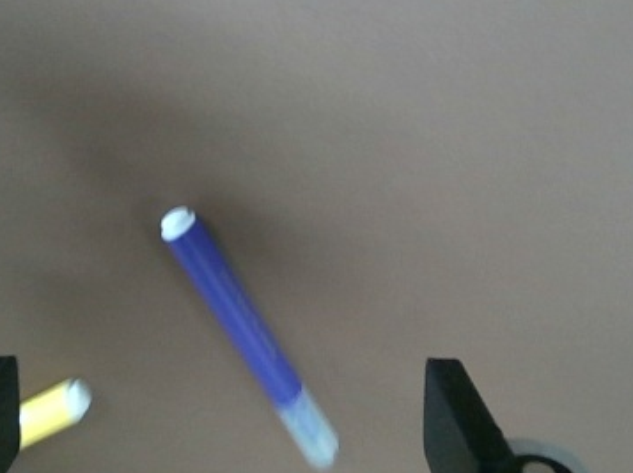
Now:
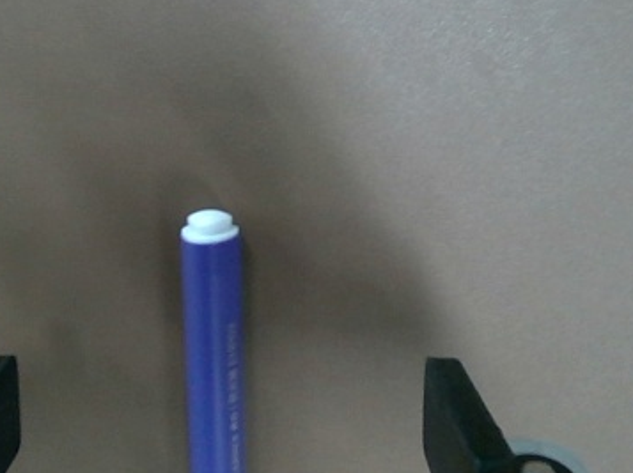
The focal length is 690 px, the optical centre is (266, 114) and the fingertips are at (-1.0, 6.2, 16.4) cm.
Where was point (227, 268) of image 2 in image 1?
[203, 244]
